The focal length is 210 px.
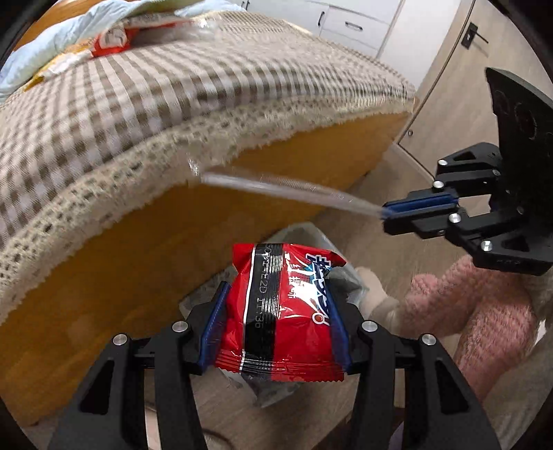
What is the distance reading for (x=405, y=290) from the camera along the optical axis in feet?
1.928

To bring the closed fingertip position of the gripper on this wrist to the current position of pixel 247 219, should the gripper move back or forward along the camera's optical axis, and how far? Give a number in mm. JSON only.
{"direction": "forward", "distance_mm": 103}

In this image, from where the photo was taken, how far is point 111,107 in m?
0.068

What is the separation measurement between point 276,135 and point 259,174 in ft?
0.130

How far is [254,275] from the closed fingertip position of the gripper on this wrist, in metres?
0.031

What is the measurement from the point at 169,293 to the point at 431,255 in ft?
2.993

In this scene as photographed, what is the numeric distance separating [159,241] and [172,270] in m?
0.057

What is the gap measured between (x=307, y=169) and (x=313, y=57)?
0.138 meters

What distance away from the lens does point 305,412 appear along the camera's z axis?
357 millimetres

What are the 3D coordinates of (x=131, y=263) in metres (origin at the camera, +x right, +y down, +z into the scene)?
(-0.105, 0.022, 0.130)

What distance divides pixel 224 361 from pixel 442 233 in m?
0.138

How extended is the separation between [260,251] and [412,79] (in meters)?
1.313

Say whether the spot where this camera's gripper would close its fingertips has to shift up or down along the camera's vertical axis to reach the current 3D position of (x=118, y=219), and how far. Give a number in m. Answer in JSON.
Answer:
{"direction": "up", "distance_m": 0.042}

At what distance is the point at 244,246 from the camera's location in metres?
0.120

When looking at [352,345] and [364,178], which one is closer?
[352,345]

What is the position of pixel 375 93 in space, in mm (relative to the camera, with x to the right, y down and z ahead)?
(151, -205, 238)

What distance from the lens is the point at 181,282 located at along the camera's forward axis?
22.3cm

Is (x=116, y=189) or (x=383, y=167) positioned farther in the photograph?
(x=383, y=167)

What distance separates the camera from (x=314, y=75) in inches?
5.92

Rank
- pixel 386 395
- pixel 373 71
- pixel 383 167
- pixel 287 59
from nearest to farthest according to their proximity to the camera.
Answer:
pixel 386 395
pixel 287 59
pixel 373 71
pixel 383 167

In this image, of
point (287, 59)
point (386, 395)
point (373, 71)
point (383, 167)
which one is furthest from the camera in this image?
point (383, 167)

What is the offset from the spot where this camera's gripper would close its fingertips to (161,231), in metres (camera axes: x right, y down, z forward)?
(-0.078, -0.036, 0.004)

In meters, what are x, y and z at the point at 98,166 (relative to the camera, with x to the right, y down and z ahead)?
(-0.084, -0.032, 0.073)

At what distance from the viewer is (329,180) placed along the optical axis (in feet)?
1.228

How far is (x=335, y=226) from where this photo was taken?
0.652 meters

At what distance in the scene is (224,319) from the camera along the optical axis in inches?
3.68

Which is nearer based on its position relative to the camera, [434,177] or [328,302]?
[328,302]
